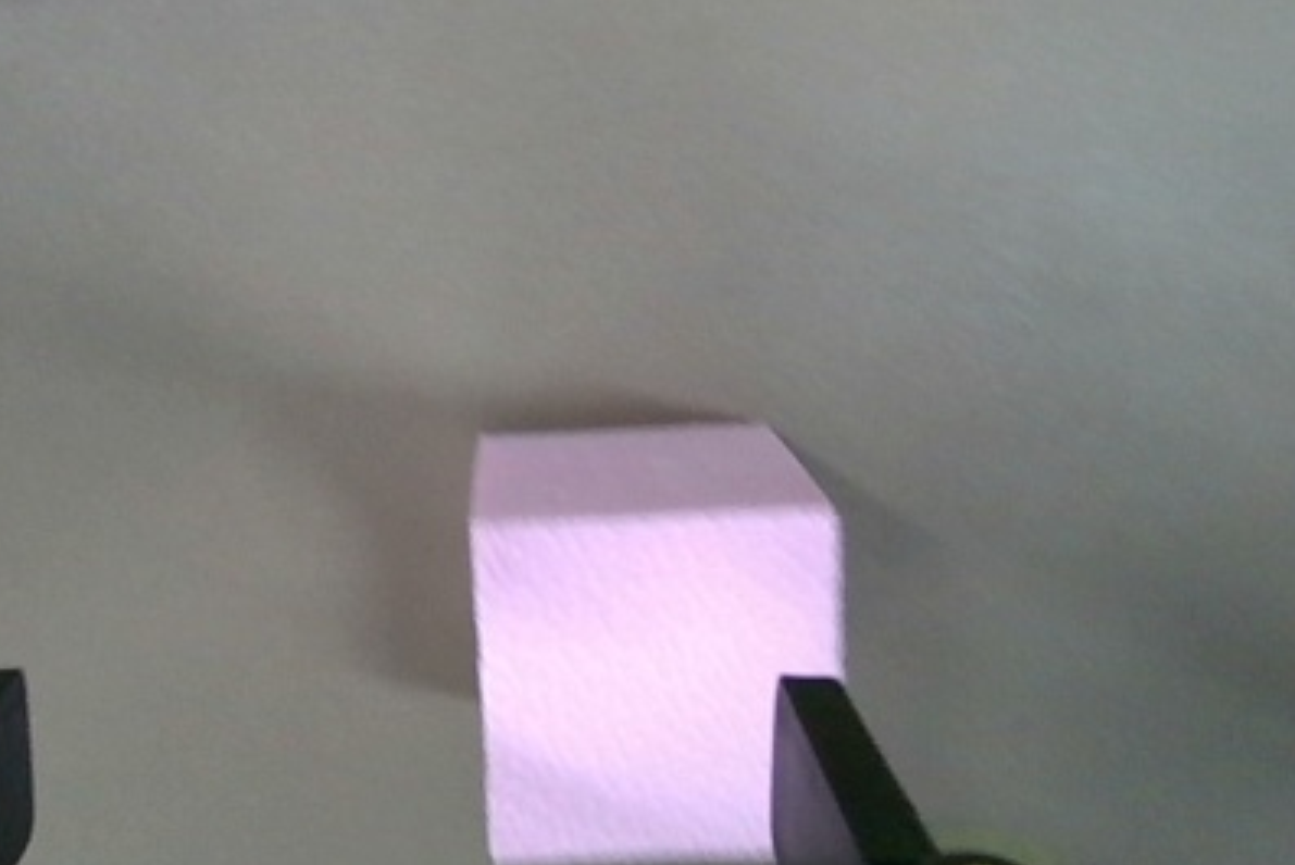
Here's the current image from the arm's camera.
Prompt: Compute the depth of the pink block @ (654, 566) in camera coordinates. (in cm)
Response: 20.3 centimeters

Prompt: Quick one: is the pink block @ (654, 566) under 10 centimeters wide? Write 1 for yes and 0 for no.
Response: 1

